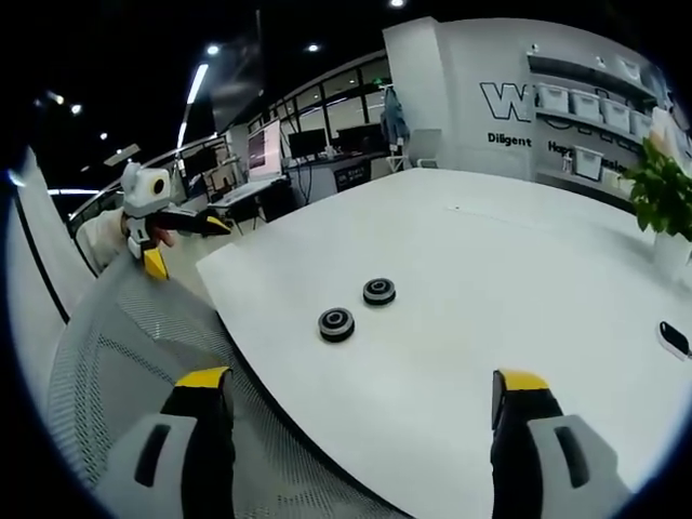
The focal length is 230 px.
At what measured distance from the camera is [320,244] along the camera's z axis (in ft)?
1.618

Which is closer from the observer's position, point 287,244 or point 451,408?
point 451,408

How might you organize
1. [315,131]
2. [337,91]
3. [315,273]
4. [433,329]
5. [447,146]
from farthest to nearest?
1. [337,91]
2. [315,131]
3. [447,146]
4. [315,273]
5. [433,329]

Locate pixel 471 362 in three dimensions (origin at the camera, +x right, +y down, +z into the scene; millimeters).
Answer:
(118, 101, 200)

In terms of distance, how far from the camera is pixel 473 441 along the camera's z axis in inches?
5.13

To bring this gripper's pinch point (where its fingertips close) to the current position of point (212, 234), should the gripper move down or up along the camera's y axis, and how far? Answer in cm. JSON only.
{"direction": "up", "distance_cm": 11.3}

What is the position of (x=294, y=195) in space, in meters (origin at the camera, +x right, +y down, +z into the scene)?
(-0.772, -0.865, 2.658)

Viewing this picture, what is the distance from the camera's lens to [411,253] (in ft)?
1.322

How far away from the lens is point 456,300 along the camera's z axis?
0.929ft

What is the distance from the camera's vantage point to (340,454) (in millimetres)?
144

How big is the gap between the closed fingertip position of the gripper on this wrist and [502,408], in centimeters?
8.1

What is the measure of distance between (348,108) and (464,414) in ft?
14.581

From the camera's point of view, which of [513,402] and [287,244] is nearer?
[513,402]

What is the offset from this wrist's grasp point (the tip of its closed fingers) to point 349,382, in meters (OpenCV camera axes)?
(-0.012, 0.056, 0.084)

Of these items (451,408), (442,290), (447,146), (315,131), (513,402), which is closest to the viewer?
(513,402)

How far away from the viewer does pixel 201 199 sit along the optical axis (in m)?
3.154

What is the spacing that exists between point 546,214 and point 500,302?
0.449m

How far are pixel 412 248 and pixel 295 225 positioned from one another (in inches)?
14.21

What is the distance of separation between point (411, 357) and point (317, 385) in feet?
0.336

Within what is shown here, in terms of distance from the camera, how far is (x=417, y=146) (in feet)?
7.392

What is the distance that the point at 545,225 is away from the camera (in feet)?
1.381

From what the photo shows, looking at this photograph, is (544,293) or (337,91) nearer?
(544,293)

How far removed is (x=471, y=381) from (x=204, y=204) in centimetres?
426.1

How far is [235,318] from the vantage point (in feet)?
1.045

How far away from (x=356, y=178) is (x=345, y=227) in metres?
2.028

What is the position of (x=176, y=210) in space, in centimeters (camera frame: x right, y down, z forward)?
(-28.9, -8.8, 27.4)

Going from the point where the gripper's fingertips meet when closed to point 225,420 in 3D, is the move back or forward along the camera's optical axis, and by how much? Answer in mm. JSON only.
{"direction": "back", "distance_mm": 60}
